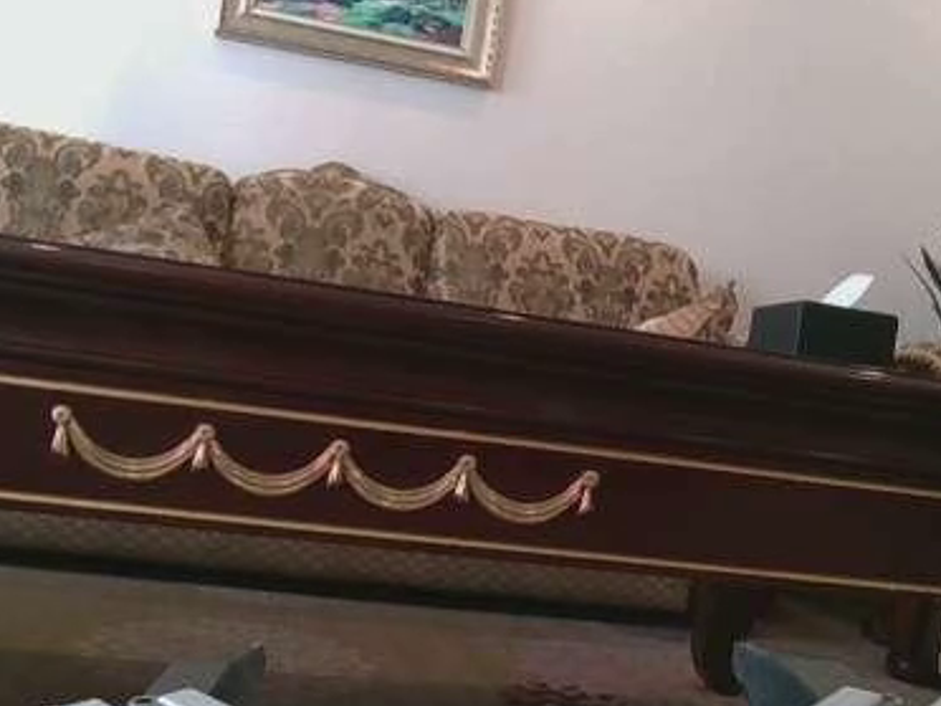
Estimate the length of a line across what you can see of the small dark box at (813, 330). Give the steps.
True size: about 17.1 cm
Edge pixels: (751, 321), (894, 342)
Apparent size = sqrt((894 - 751)^2 + (342 - 321)^2) = 145 px
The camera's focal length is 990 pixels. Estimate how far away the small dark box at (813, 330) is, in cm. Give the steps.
Distance from the camera = focal length * true size / apparent size = 990 * 17.1 / 145 = 116.8 cm
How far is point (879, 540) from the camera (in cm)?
92.4
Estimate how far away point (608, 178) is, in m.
2.99
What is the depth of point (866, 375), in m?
0.87
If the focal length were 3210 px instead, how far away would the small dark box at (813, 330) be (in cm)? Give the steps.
Distance from the camera = focal length * true size / apparent size = 3210 * 17.1 / 145 = 378.6 cm
